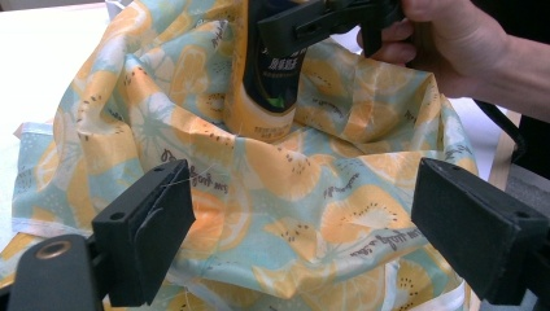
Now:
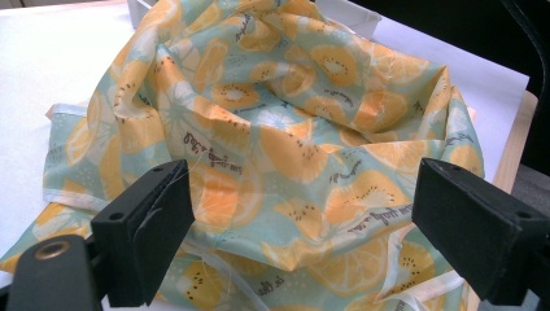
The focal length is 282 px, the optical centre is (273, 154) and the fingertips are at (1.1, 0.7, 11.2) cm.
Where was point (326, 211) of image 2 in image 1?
[321, 229]
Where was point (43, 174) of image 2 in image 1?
[11, 200]
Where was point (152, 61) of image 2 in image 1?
[121, 72]
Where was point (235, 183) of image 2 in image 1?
[220, 203]
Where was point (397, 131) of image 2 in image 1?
[389, 141]
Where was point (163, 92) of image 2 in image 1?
[135, 106]
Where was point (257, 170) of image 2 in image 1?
[244, 187]
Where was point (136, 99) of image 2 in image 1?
[106, 113]
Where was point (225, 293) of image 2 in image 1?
out of view
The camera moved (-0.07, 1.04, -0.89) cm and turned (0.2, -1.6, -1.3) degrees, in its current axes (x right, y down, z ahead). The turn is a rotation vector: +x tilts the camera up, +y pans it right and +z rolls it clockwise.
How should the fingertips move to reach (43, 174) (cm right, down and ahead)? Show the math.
In image 1: (11, 200)
Lens distortion: small
With the camera's turn undone = (11, 200) rotated by (-0.2, 1.6, 1.3) degrees = (24, 194)
Parallax in y = 194 - 174 = 20 px
Pixels from centre = 194 - 154 = 40 px
Depth = (focal length * move down - pixels from centre * move ahead) / parallax = (282 * 1.04 - 40 * (-0.89)) / 20 = (293.28 - (-35.6)) / 20 = 328.88 / 20 = 16.4 cm
Right of the camera ~ -13.6 cm
Down from the camera ~ 1.1 cm
From the fingertips = (right, down, depth) - fingertips = (-13.6, 1.1, 16.4) - (1.1, 0.7, 11.2) = (-14.7, 0.4, 5.2) cm
Between the fingers? no
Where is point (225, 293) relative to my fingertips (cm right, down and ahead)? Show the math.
In image 1: out of view, so can't triangulate
Depth ~ 13.2 cm
Right of the camera = (x - centre x) * depth / focal length = (225 - 273) * 13.2 / 282 = -2.2 cm
Down from the camera = (y - centre y) * depth / focal length = (293 - 154) * 13.2 / 282 = 6.5 cm
From the fingertips = (right, down, depth) - fingertips = (-2.2, 6.5, 13.2) - (1.1, 0.7, 11.2) = (-3.3, 5.8, 2.0) cm
Between the fingers? no
